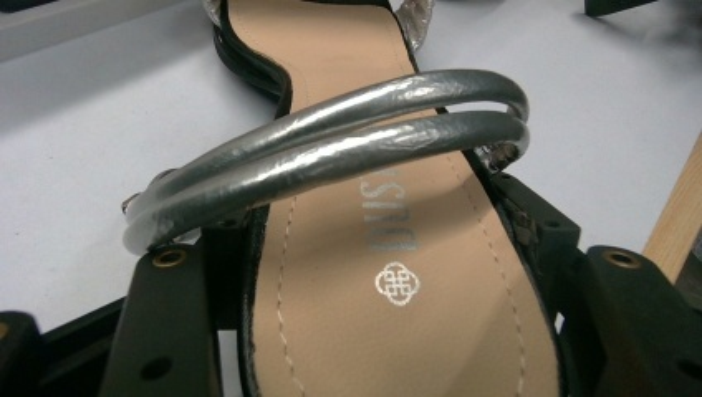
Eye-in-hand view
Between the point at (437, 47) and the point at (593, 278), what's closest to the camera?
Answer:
The point at (593, 278), I think.
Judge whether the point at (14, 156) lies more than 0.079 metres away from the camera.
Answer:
yes
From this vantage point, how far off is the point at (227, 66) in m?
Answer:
0.163 metres, roughly.
